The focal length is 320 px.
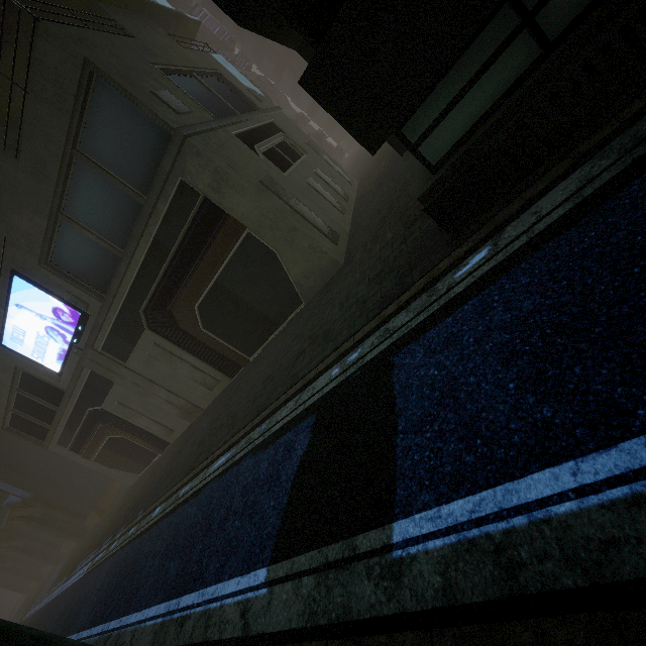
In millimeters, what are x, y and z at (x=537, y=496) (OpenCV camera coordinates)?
(1595, 1288, 2402)

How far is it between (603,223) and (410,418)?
295 cm

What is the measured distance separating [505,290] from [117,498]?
32.9 meters

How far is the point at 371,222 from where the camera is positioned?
11.3 meters

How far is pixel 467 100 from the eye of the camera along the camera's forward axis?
4816 millimetres

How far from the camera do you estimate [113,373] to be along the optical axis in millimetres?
16094

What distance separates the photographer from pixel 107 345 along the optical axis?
1523 cm

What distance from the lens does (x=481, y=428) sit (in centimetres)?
311

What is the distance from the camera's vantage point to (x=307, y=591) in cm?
370

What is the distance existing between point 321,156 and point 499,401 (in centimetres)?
1834

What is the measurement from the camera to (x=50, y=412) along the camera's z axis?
19.6 metres

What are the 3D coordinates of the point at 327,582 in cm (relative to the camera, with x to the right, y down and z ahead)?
(5, 284, 354)

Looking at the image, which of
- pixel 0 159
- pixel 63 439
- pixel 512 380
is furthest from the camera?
pixel 63 439

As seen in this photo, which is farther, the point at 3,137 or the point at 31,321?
the point at 31,321

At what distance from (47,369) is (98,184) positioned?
1102cm

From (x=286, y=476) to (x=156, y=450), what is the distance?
18.3 metres

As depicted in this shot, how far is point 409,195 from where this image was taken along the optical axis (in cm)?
958

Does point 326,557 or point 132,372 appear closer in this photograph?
point 326,557

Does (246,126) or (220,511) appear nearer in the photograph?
(220,511)

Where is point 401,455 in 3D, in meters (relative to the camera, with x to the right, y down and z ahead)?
(0.91, 1.54, 3.76)

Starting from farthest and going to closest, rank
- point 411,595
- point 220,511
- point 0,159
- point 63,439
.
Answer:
point 63,439
point 0,159
point 220,511
point 411,595

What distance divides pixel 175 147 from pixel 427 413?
10080mm

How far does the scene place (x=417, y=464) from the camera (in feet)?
11.4
